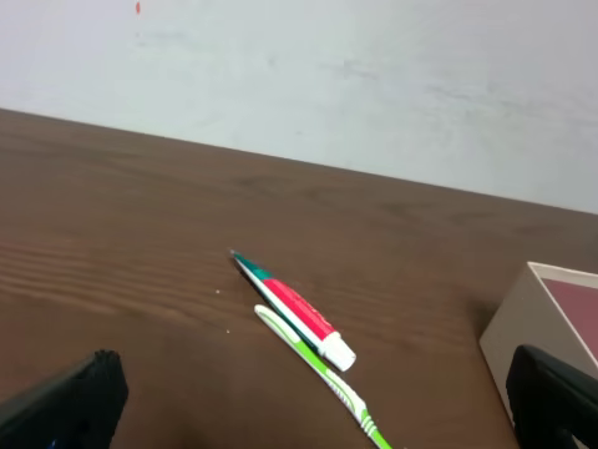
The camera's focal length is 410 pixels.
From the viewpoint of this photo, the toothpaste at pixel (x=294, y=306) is 32.6cm away.
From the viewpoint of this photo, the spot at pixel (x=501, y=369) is 31.3cm away.
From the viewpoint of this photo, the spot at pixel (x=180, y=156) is 56.2cm away.
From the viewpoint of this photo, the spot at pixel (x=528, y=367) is 8.6cm away.
